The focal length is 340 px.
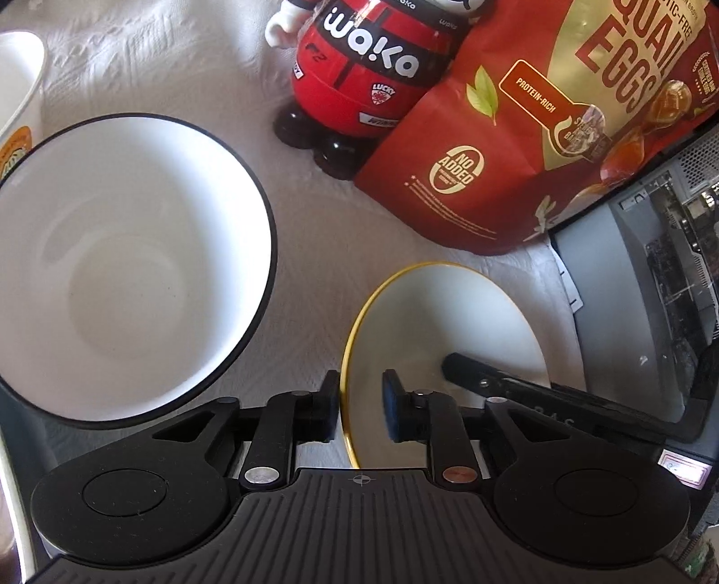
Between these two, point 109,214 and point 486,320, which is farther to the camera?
point 486,320

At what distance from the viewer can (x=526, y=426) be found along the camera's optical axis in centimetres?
8.0

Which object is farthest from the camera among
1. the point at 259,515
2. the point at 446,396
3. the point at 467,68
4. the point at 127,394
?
the point at 467,68

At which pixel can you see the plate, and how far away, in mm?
(449, 314), 189 mm

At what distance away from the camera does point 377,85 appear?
0.17m

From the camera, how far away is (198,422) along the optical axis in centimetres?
8.0

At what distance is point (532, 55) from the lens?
0.13 m

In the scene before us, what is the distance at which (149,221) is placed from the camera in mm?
163

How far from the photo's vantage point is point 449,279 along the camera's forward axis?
18.1cm

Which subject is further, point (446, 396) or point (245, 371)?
point (245, 371)

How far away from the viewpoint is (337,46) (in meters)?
0.16

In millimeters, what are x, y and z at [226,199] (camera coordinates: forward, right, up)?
(140, -61, 45)

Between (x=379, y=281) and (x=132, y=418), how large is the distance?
187mm

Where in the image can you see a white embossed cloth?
(314, 251)

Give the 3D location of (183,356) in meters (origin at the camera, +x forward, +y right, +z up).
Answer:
(0.160, -0.095, -0.031)

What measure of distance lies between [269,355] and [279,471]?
0.421ft

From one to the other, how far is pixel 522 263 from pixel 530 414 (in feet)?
0.98

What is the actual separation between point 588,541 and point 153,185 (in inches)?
8.10

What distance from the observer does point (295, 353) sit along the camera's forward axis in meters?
0.19
